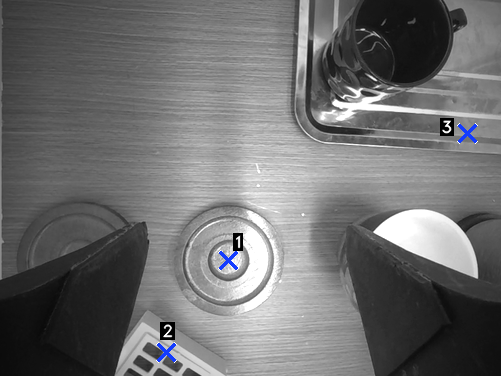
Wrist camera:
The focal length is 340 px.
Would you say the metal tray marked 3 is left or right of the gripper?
Easy: right.
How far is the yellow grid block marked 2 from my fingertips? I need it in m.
About 0.216m straight-line.
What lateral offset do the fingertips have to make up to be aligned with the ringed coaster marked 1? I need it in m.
Approximately 0.020m left.
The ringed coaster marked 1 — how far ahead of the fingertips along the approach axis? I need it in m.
0.081m in the pointing direction.
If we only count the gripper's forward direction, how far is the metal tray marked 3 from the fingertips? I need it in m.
About 0.207m, forward only.
